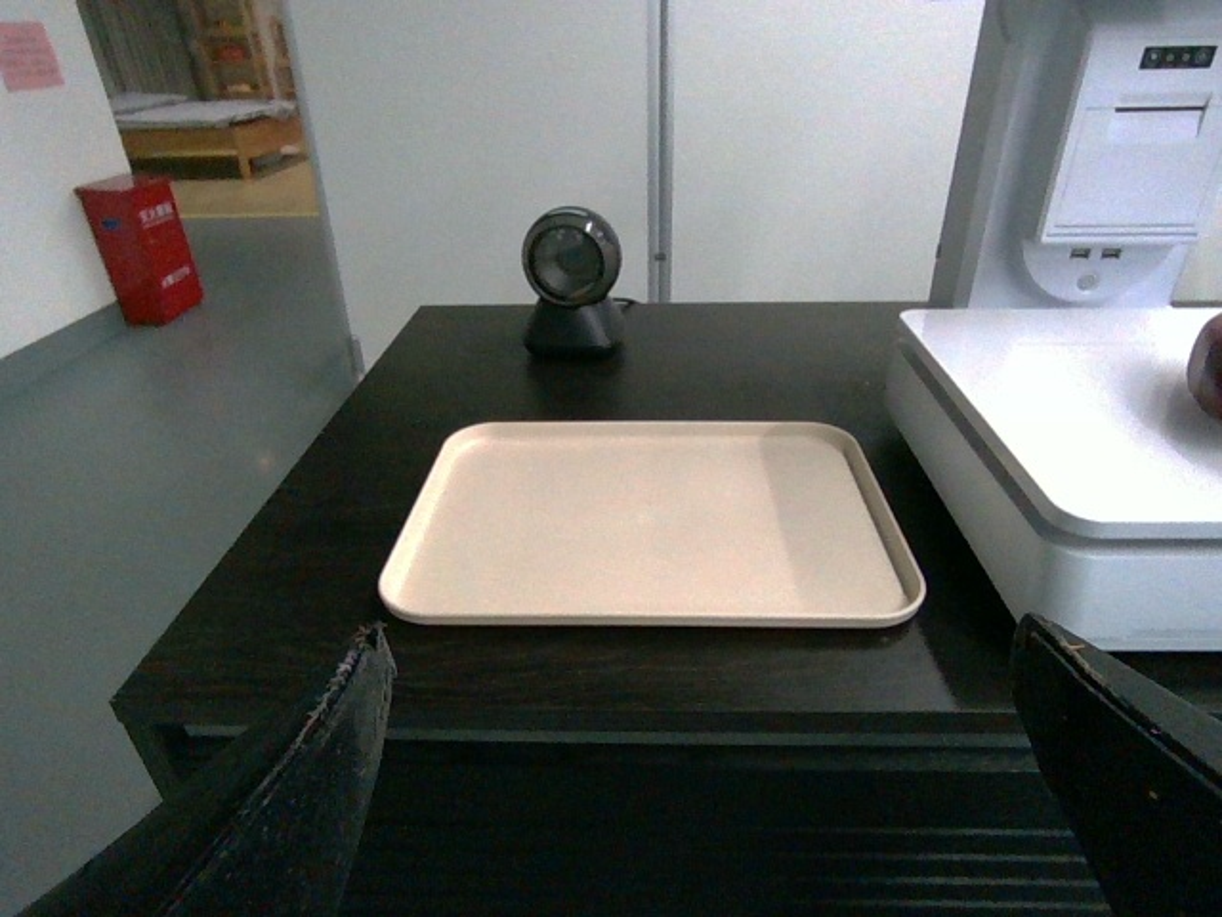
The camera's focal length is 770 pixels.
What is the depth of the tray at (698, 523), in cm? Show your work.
True size ≈ 30.4 cm
Opposite edges: (408, 521), (896, 525)
Size in pixels = √((896 − 408)² + (525 − 521)²) = 488 px
Depth = focal length × true size / size in pixels = 770 × 30.4 / 488 = 48.0 cm
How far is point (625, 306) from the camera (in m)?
0.86
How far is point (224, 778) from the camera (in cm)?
7.2
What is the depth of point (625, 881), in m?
0.41
